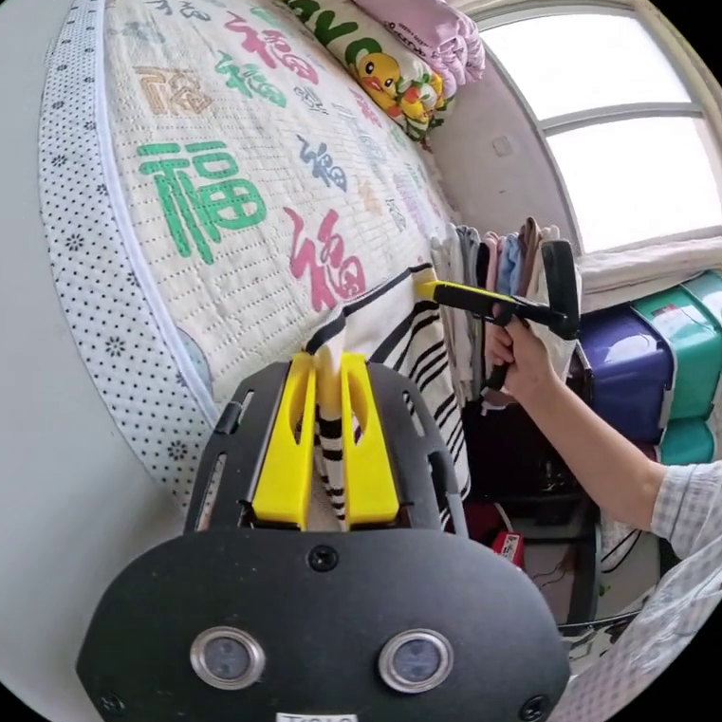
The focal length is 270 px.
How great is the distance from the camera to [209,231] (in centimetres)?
14.6

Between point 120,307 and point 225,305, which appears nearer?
point 120,307

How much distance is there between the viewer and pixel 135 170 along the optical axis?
0.324 ft

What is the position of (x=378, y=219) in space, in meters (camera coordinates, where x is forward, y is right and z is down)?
(0.354, 0.028, -0.203)

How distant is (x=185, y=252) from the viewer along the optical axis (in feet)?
0.433

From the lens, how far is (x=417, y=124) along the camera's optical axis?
730 mm

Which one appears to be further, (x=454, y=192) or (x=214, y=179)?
(x=454, y=192)

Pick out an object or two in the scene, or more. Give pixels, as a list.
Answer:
- blanket (383,8)

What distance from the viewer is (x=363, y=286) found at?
0.290m

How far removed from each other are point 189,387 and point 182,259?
0.256 feet

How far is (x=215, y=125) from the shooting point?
0.147 metres

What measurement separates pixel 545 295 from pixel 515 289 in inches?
2.44

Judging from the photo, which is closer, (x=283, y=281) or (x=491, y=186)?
(x=283, y=281)

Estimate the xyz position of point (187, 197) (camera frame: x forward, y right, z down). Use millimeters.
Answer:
(132, -113, -109)

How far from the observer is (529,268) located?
45.4cm

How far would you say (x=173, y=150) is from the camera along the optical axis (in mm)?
119

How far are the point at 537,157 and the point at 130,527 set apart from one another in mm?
1531

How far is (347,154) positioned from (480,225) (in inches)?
39.91
